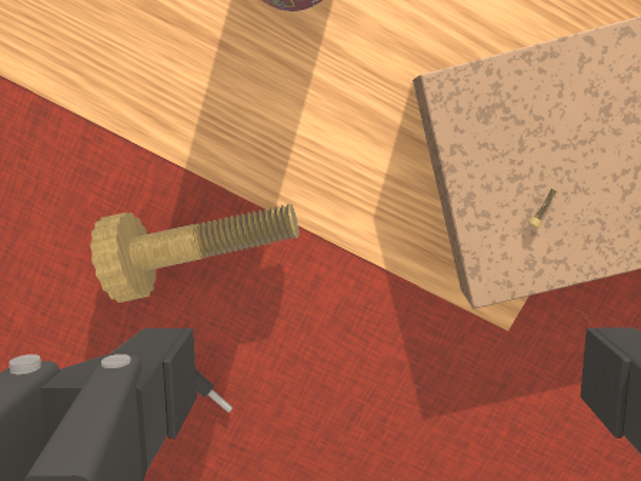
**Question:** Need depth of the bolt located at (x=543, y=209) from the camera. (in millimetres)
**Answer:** 286 mm

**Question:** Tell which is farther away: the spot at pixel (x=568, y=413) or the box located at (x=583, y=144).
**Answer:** The spot at pixel (x=568, y=413)

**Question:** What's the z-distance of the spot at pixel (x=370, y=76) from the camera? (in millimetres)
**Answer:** 317 mm

